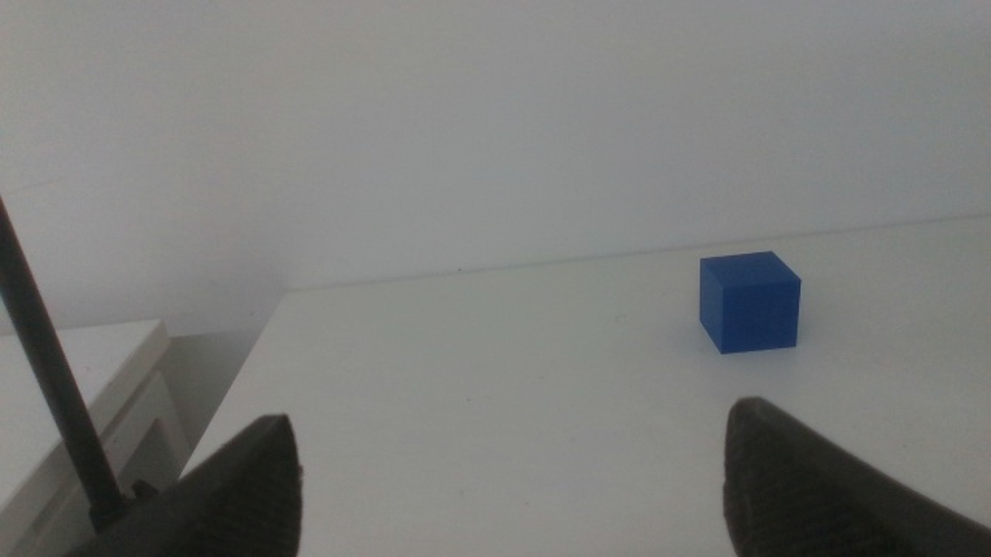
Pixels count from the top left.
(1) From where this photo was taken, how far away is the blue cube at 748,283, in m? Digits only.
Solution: 0.459
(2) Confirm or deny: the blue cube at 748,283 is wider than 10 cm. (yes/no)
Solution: No
